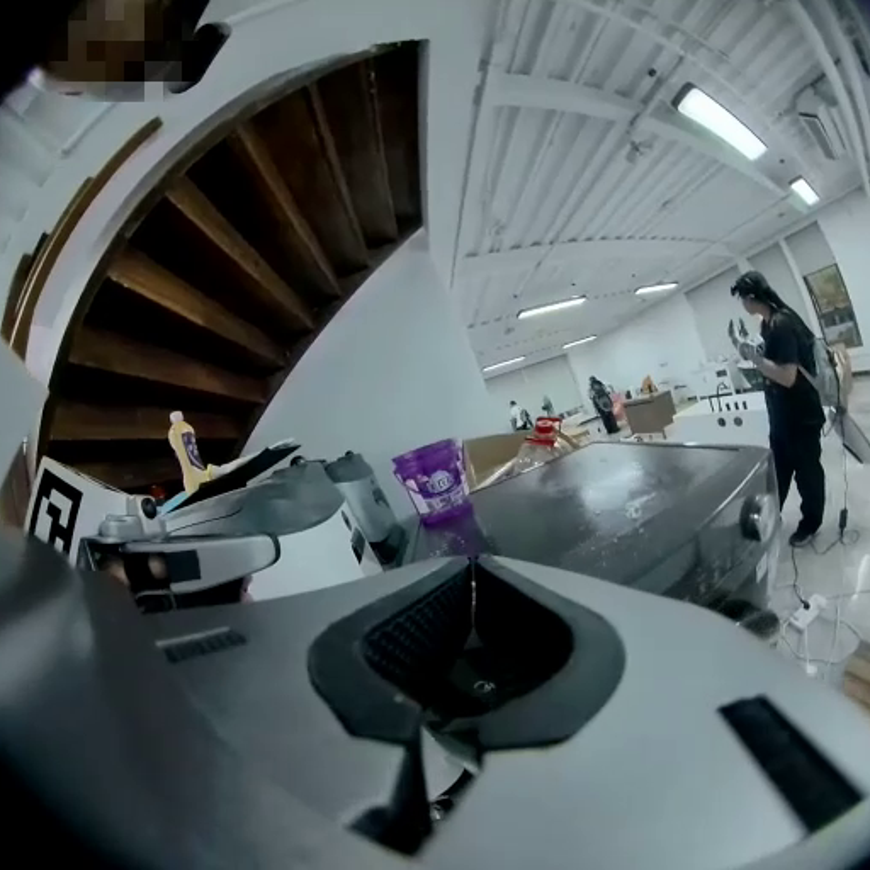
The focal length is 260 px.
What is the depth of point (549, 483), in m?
0.569
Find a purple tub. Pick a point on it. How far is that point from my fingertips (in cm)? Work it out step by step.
Where the fingertips would meet: pixel (454, 555), depth ~ 10.7 cm
Purple tub: pixel (432, 476), depth ~ 55.4 cm
Ahead = object depth - fingertip depth = 55.4 - 10.7 = 44.7 cm
Right of the fingertips ~ -7.5 cm
Down from the fingertips ~ 4.0 cm
Straight-line distance = sqrt(ahead**2 + right**2 + down**2) = sqrt(44.7**2 + (-7.5)**2 + 4.0**2) = 45.5 cm
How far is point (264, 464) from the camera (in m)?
0.472
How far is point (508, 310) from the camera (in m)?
3.874
